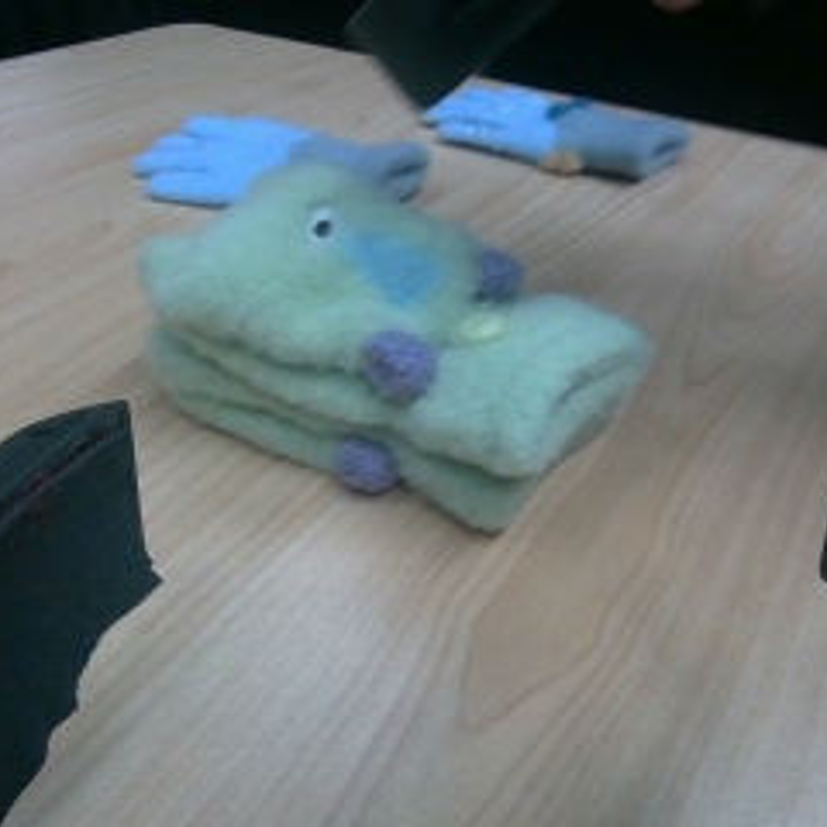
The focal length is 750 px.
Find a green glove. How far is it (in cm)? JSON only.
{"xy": [391, 346], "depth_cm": 16.3}
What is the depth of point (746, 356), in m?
0.234
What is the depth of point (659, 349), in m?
0.235
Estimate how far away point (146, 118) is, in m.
0.393
